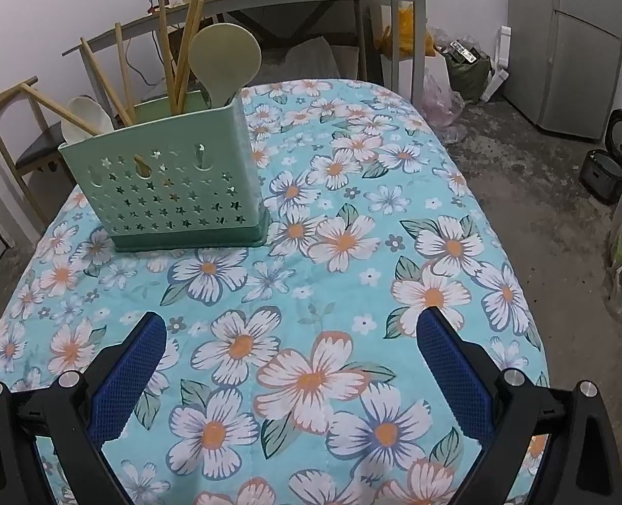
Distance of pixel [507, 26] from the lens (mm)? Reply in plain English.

The depth at pixel [507, 26] is 1342 mm.

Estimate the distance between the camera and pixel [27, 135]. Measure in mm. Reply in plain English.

From the viewpoint of this photo, pixel [27, 135] is 917 mm away.

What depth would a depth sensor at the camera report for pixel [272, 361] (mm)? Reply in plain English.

The camera sees pixel [272, 361] at a depth of 220 mm.

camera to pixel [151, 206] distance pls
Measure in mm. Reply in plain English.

The distance from the camera to pixel [151, 206] is 269 mm.

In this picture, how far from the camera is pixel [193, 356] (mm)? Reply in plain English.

Measured from the camera, pixel [193, 356] is 223 mm away.

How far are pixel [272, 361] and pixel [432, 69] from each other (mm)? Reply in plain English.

The distance from pixel [272, 361] to pixel [432, 69] is 1629 mm.

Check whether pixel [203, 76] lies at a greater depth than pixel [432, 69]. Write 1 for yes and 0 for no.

0

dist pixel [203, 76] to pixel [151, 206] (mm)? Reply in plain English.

The 3D distance between pixel [203, 76] and pixel [151, 206] comes to 133 mm.

